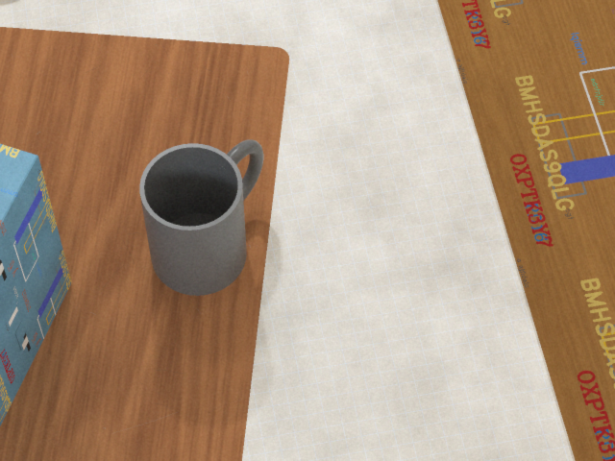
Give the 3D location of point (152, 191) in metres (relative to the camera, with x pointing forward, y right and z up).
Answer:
(1.047, -0.105, 0.026)

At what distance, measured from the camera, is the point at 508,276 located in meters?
1.088

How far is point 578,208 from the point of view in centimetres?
216.5

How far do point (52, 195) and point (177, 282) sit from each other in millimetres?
125

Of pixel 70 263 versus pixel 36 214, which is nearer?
pixel 36 214

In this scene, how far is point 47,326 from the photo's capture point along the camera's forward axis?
1059 mm

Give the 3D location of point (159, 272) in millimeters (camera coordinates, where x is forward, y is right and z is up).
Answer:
(1073, -103, -29)

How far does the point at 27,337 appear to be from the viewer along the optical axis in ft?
3.365

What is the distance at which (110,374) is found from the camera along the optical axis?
104.7cm

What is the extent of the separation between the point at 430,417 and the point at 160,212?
0.236 m

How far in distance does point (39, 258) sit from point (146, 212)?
75mm

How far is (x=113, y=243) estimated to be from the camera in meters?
1.100

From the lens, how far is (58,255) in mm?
1036

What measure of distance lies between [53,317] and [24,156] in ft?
0.533

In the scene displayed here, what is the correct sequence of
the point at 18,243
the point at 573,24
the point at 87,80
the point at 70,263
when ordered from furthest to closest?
the point at 573,24
the point at 87,80
the point at 70,263
the point at 18,243

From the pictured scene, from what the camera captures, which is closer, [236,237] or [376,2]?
[236,237]

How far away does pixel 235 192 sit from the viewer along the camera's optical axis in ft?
3.443
